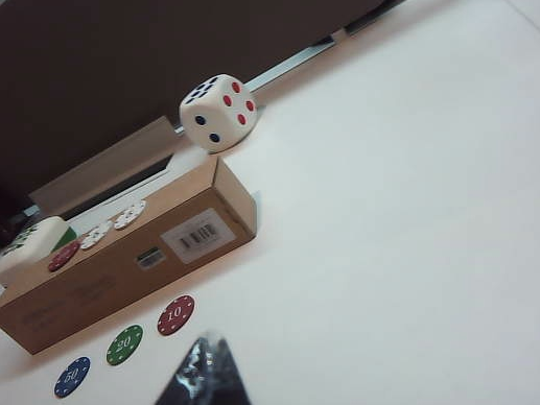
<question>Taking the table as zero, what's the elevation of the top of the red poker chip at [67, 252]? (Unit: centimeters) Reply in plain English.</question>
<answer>It reaches 6.9 centimeters.</answer>
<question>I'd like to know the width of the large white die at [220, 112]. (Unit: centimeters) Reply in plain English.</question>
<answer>It measures about 10.6 centimeters.</answer>
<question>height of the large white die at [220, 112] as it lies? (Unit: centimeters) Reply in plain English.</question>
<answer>It's 8.0 centimeters tall.</answer>
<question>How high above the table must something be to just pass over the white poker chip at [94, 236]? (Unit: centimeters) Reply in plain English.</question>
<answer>Its top is 6.8 centimeters up.</answer>
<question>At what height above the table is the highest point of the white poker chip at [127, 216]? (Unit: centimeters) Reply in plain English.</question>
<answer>It reaches 6.9 centimeters.</answer>
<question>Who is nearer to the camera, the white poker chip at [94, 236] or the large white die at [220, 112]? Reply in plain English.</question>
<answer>Looks like the white poker chip.</answer>
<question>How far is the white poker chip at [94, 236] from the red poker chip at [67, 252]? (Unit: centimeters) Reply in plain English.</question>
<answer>4.1 centimeters or so.</answer>
